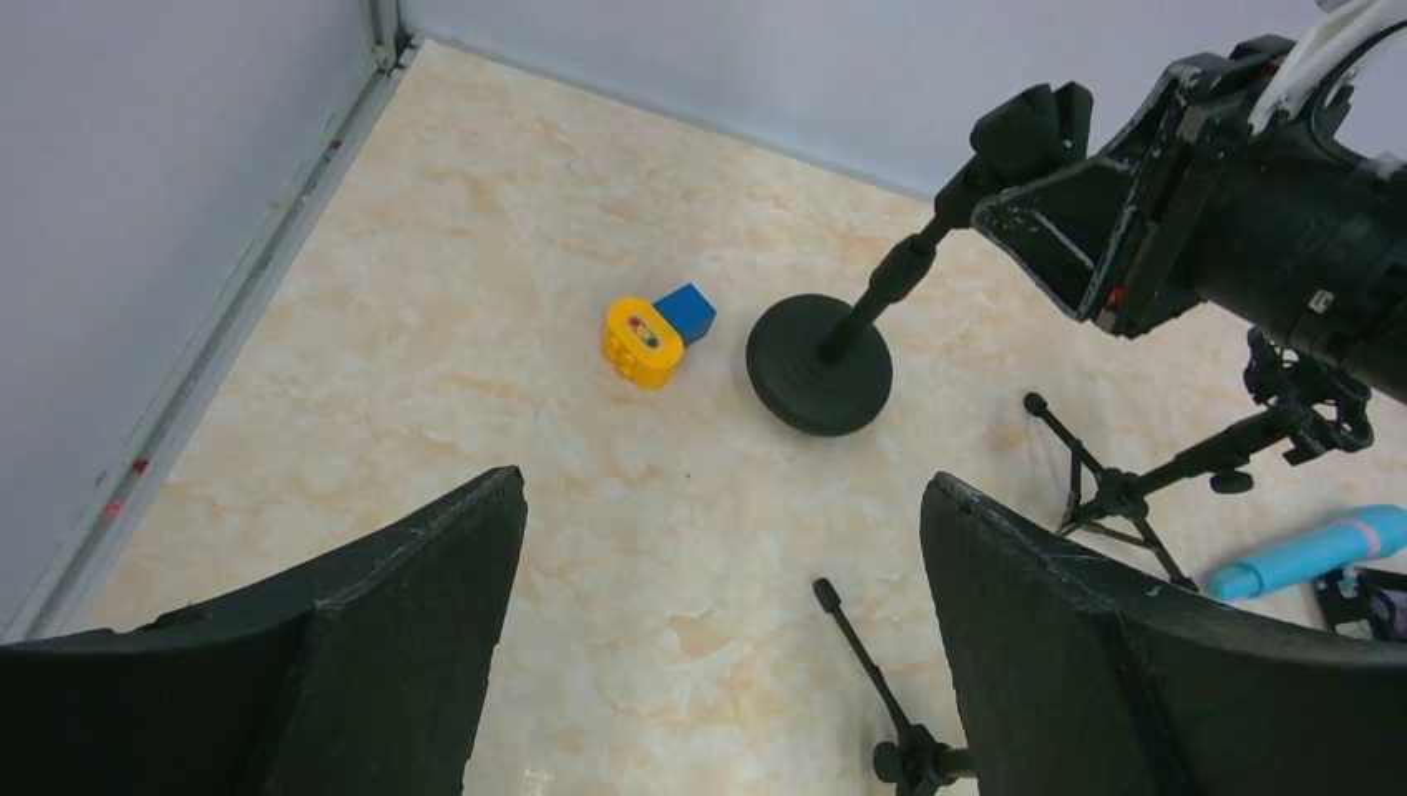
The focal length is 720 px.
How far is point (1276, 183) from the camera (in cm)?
22.7
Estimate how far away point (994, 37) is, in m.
0.601
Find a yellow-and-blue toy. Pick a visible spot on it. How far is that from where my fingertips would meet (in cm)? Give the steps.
Where the fingertips would meet: pixel (715, 491), depth ≈ 14.9 cm
Yellow-and-blue toy: pixel (652, 330), depth ≈ 51.2 cm
Forward = object depth − fingertip depth = 51.2 − 14.9 = 36.3 cm
Right of the fingertips ≈ -4.4 cm
Down from the fingertips ≈ -6.7 cm
Straight-line distance = √(forward² + right² + down²) = √(36.3² + (-4.4)² + (-6.7)²) = 37.2 cm
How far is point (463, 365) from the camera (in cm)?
49.3
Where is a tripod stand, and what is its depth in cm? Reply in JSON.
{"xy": [1291, 385], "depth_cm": 43.7}
